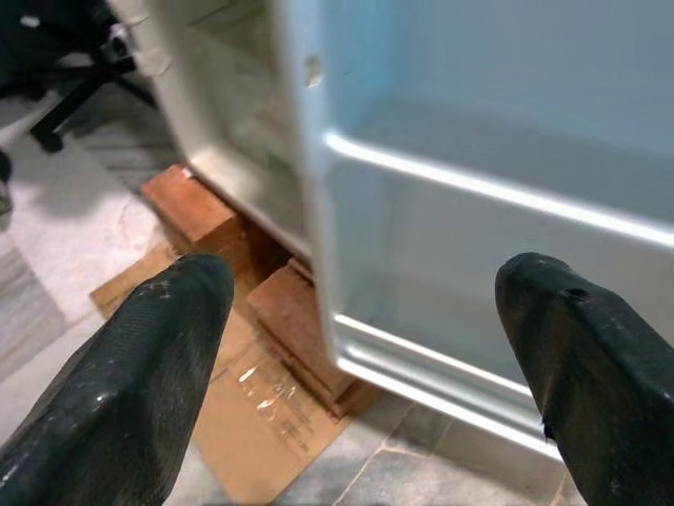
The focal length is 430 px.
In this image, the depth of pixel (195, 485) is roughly seventy-two centimetres.
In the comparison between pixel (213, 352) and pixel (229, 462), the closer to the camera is pixel (213, 352).
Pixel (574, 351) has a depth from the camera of seven centimetres.
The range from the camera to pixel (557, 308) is seven centimetres.
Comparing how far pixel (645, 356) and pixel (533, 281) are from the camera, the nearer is pixel (645, 356).
